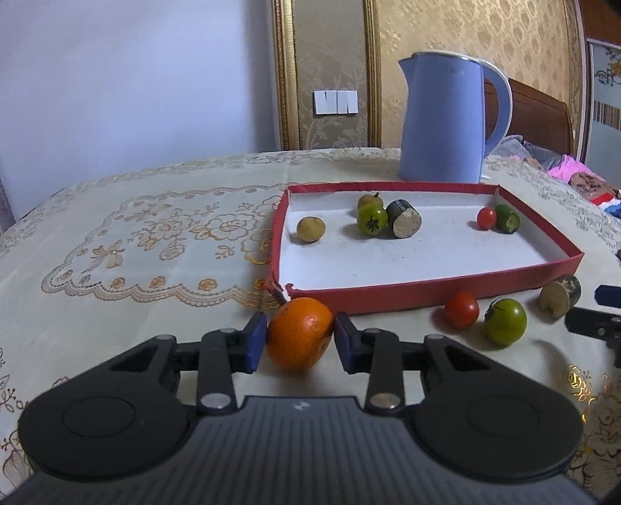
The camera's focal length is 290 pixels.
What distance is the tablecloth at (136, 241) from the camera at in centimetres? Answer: 32.6 cm, roughly.
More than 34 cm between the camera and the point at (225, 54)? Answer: yes
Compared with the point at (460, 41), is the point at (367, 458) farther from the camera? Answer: no
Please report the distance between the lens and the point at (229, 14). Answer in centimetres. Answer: I'd estimate 76.5 cm.
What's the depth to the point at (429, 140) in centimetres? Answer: The point at (429, 140) sits about 39.9 cm away.
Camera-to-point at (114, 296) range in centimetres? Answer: The point at (114, 296) sits about 23.6 cm away.
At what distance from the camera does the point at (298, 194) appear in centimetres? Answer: The point at (298, 194) sits about 34.8 cm away.
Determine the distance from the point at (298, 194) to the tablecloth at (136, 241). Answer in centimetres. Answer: They're about 21.5 cm apart.
